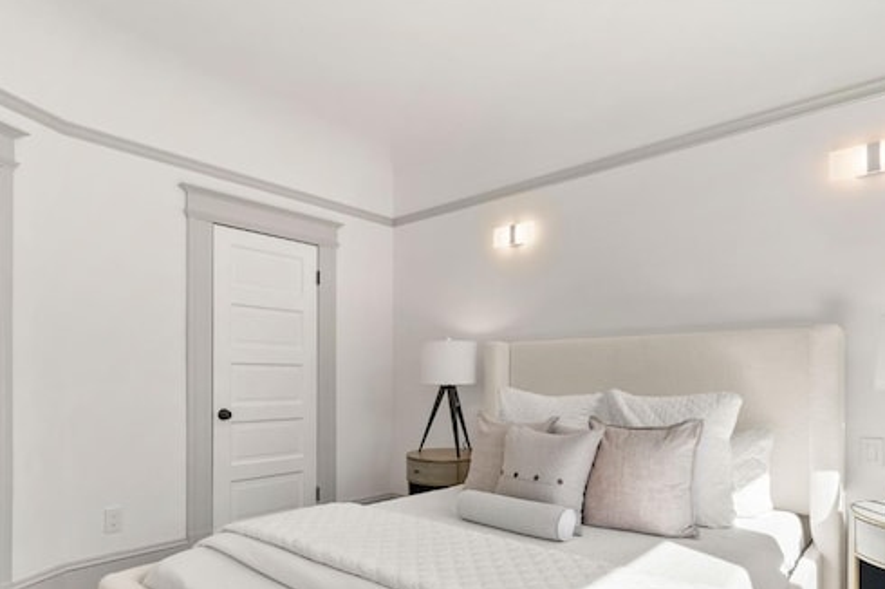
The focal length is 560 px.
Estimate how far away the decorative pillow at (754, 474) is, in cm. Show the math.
Edges: (752, 429), (751, 518)
Real size ≈ 36.3 cm
Size in pixels = √((752 − 751)² + (518 − 429)²) = 89 px
Depth = focal length × real size ÷ size in pixels = 560 × 36.3 ÷ 89 = 228.4 cm
